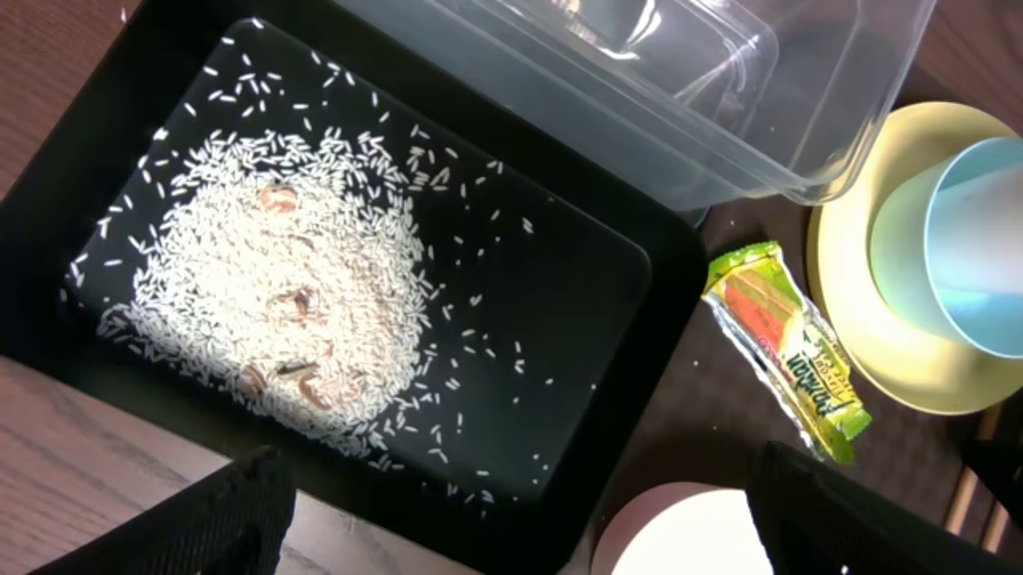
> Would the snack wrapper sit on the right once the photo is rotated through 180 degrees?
no
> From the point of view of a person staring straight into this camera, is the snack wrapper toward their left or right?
left
